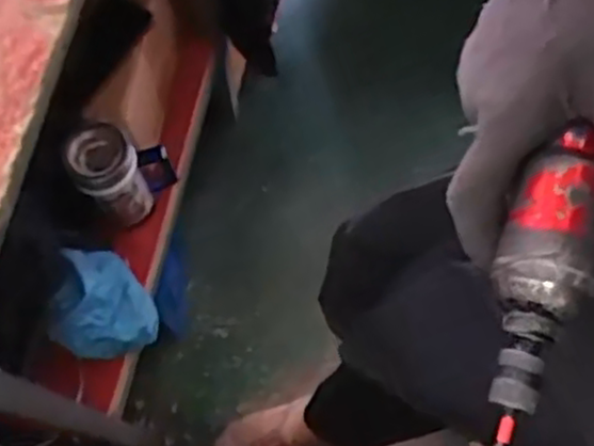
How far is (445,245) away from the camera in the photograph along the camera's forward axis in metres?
0.532

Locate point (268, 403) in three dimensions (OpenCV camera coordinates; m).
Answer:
(-0.045, 0.283, 1.240)

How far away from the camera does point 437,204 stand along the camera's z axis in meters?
0.518

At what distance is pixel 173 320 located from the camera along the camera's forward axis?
130.7cm

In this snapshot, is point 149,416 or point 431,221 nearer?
point 431,221

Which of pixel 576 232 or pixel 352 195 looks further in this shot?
pixel 352 195

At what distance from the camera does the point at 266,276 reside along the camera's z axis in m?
1.382

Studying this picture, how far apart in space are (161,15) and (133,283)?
0.352 metres

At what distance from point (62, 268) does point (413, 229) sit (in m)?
0.547

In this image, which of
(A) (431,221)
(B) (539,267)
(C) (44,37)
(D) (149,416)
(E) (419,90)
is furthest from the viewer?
(E) (419,90)

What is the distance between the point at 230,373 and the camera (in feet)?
4.317

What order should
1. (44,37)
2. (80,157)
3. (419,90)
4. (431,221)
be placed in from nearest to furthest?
(431,221)
(44,37)
(80,157)
(419,90)

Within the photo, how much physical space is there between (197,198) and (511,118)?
1062 mm

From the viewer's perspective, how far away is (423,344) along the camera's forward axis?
0.624 m

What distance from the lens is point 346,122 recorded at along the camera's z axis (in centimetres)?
142.1

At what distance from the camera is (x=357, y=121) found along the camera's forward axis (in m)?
1.423

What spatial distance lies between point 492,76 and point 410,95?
112.9cm

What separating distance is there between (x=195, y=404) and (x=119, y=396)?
0.296 metres

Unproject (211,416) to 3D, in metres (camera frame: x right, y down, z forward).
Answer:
(-0.139, 0.315, 1.288)

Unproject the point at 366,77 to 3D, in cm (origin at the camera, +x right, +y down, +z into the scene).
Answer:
(12.3, -25.9, 140.9)

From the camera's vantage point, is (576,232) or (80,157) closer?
(576,232)

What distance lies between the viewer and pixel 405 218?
0.558m

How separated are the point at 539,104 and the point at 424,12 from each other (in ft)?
3.677
